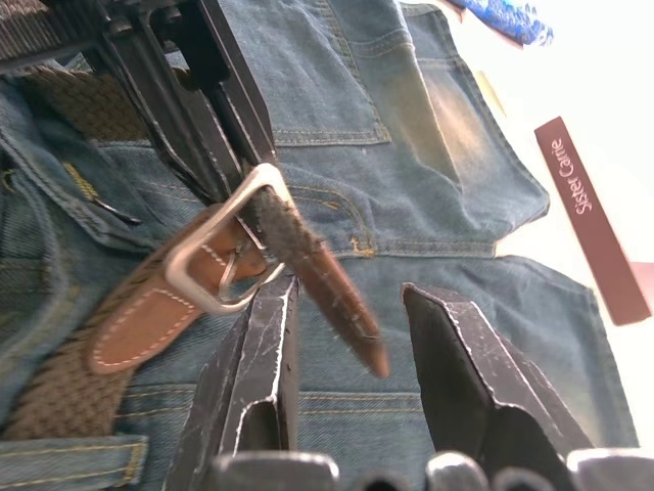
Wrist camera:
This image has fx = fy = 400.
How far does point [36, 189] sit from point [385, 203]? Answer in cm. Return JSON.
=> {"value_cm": 18.9}
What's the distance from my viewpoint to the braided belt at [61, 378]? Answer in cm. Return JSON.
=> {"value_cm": 10.9}
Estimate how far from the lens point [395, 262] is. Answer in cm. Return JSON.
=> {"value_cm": 23.9}
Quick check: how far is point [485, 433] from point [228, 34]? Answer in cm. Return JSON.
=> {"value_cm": 12.2}
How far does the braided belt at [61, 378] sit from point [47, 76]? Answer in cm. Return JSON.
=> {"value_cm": 9.4}
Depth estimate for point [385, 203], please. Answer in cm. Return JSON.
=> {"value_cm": 26.1}
